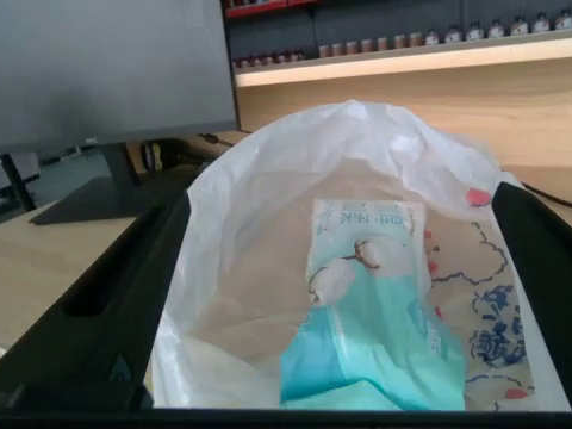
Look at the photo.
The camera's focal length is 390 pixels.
Measured from the camera, the spot at <244, 113> is 73.0cm away.
Checking the spot at <141, 205> against the spot at <325, 171>, the farther from the camera turns out to be the spot at <141, 205>.
The distance between the camera and the spot at <293, 397> comes out to 21.4cm.
The camera sees the spot at <36, 236> at a depth of 63.6cm.
The range from the camera to the spot at <141, 73> is 63.1cm.
From the spot at <36, 236> to the spot at <141, 73> it is 30.1cm.
